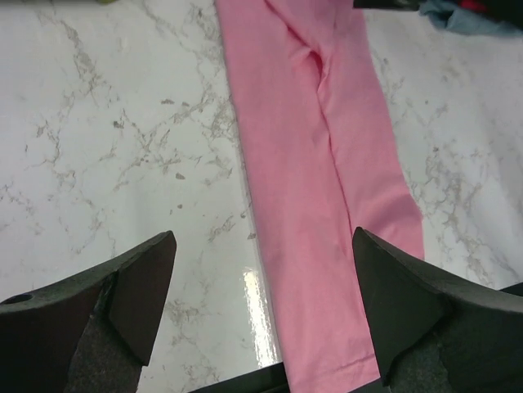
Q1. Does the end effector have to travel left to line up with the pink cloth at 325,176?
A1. nope

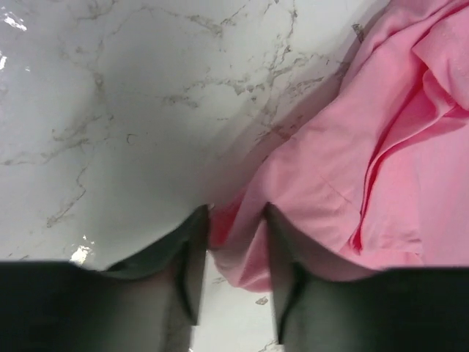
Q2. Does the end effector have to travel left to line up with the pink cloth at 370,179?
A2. nope

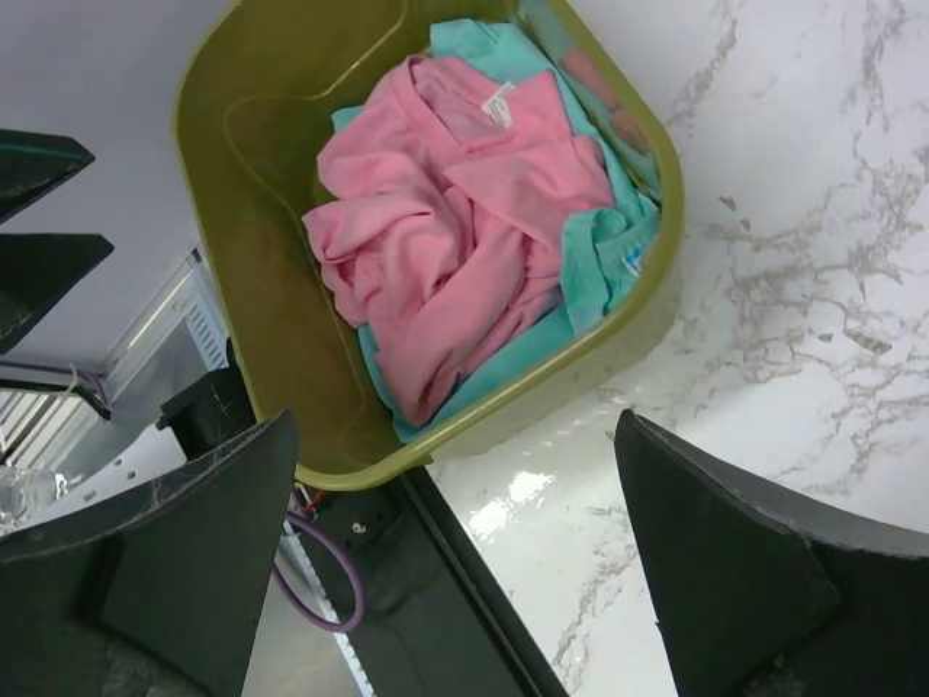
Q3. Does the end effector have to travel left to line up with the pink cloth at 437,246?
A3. yep

